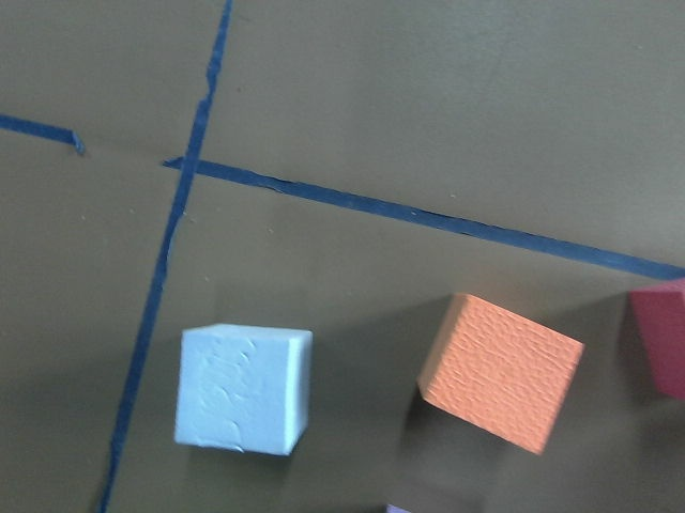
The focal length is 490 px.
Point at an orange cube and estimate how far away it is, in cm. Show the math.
Pixel: (498, 369)
Endpoints: (475, 424), (522, 318)
Size in pixels = √((522 - 475)² + (424 - 318)²) = 116 px
Physical size ≈ 5.8 cm
Depth = focal length × physical size / size in pixels = 490 × 5.8 / 116 = 24.5 cm
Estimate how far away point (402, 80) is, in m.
0.324
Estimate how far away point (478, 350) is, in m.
0.248
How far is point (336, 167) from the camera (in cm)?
32.4
